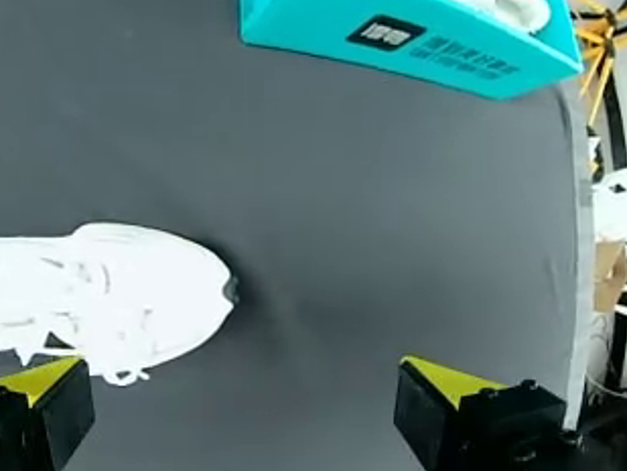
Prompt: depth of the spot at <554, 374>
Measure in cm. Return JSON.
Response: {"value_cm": 60.3}

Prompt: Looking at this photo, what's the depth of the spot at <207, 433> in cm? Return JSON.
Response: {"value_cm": 33.0}

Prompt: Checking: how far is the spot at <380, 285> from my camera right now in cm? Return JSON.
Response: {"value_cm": 41.5}

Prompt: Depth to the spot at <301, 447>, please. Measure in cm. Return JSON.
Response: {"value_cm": 37.4}

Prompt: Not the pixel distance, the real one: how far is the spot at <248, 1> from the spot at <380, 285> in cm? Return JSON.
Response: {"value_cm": 29.0}

